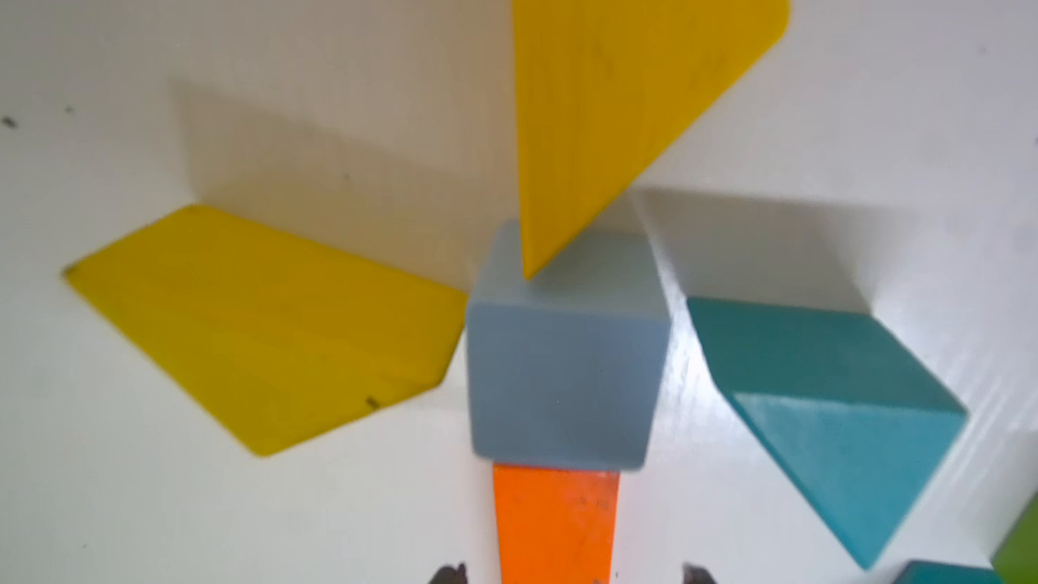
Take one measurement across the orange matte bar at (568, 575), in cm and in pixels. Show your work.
Actual size ≈ 2.9 cm
Edge pixels: (500, 570), (610, 578)
Apparent size = sqrt((610 - 500)^2 + (578 - 570)^2) = 110 px
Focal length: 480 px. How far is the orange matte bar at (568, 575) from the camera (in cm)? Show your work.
Depth = focal length * actual size / apparent size = 480 * 2.9 / 110 = 12.7 cm
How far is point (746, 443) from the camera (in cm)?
11.9
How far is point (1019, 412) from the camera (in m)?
0.11
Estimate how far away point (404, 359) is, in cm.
7.7
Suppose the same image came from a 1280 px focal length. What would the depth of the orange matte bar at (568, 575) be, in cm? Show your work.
Depth = focal length * actual size / apparent size = 1280 * 2.9 / 110 = 33.7 cm
